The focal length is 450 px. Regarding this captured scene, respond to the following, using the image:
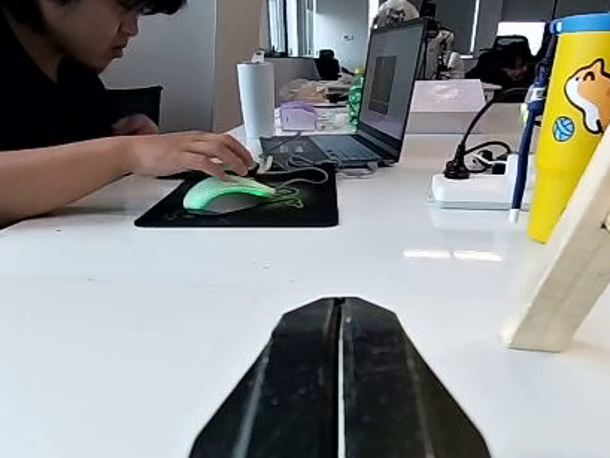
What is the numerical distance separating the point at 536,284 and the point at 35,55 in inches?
30.88

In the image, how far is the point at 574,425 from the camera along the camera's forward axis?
208 mm

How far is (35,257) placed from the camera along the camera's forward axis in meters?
0.450

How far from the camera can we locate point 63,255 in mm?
453

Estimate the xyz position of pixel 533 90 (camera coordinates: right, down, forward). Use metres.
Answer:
(0.223, -0.134, 0.447)

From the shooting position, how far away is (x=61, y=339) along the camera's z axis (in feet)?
1.010

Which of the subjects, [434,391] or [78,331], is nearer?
[434,391]

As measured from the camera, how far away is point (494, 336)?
0.941 ft

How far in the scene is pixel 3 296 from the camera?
372 mm

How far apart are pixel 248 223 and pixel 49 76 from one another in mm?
463

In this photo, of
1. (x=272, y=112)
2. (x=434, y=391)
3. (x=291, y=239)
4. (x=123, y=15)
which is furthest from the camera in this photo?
(x=272, y=112)

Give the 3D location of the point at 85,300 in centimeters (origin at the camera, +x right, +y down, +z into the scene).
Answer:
(-17.1, 5.7, 36.2)

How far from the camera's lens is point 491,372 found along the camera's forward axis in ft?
0.826

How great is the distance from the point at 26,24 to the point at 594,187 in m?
0.798

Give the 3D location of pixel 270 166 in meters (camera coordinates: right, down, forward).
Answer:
(-0.058, -0.106, 0.801)

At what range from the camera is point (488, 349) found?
274 millimetres

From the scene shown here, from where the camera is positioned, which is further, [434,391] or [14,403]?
[14,403]

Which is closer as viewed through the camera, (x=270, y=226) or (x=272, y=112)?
(x=270, y=226)

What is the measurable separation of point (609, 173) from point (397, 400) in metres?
0.194

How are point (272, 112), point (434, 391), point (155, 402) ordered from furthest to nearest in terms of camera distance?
point (272, 112) > point (155, 402) > point (434, 391)

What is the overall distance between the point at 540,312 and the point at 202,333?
0.216 m

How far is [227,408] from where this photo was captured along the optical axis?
62 mm
